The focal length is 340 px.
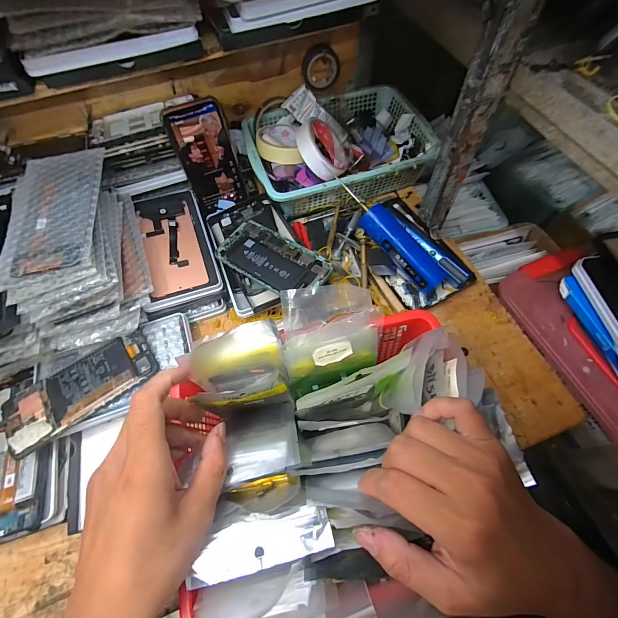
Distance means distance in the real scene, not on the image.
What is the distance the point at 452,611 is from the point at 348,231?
1.319 ft

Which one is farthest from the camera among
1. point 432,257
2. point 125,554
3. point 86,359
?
point 432,257

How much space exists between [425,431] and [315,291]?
0.206 meters

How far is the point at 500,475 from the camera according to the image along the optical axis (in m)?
0.214

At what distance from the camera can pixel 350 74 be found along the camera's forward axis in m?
0.523

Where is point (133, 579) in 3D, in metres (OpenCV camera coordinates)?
(-0.101, 0.155, 0.196)

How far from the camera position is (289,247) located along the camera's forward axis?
1.433ft

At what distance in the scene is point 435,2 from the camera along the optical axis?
0.374 m

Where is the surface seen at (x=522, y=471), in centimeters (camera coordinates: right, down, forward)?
(16.2, 12.3, 26.0)

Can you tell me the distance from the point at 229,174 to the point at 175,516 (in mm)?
424

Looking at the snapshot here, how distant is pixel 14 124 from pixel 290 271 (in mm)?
411

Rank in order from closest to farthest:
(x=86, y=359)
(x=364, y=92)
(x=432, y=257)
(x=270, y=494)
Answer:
(x=270, y=494) → (x=86, y=359) → (x=432, y=257) → (x=364, y=92)

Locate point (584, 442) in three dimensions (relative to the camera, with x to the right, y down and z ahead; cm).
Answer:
(36.8, 17.8, 45.5)

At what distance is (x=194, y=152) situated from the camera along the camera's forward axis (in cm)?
44.9

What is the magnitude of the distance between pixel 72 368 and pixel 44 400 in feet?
0.132

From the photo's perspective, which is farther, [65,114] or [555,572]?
[65,114]

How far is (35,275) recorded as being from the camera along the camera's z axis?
1.069 feet

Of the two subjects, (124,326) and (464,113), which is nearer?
(464,113)

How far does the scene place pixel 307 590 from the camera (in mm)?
223

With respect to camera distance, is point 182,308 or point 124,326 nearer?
point 124,326

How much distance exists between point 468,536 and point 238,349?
0.212 meters

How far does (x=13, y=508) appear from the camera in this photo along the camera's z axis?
1.120ft

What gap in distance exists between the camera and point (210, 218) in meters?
0.484
